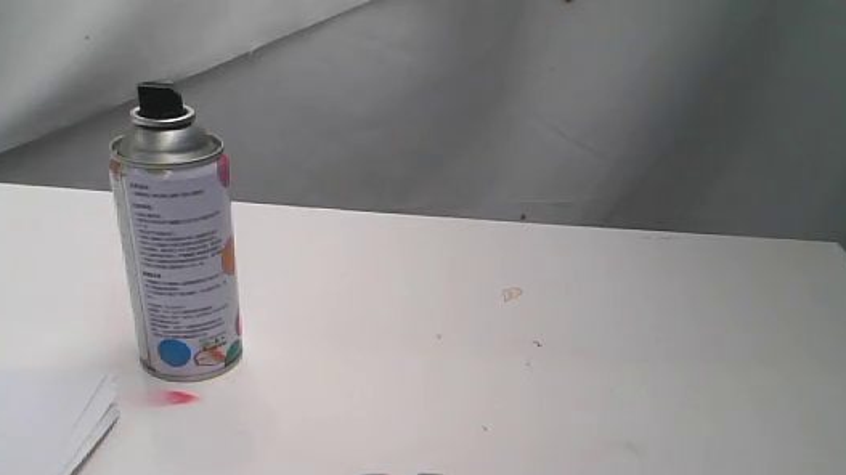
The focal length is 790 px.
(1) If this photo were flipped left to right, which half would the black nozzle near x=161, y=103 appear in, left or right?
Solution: right
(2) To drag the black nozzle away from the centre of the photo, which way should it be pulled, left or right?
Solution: left
